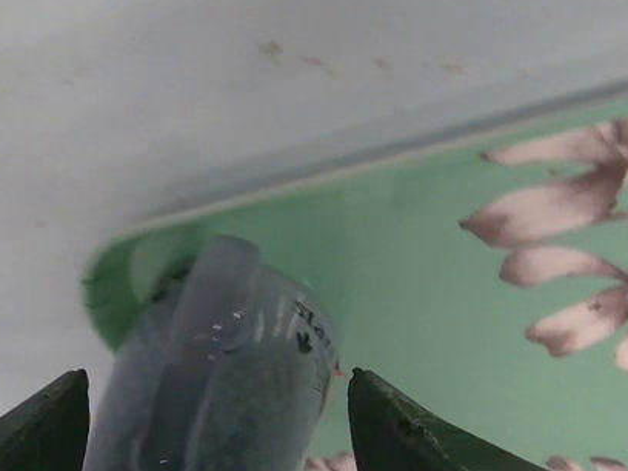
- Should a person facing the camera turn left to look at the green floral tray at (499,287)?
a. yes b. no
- a.
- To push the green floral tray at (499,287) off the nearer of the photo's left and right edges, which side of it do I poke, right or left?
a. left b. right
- a.
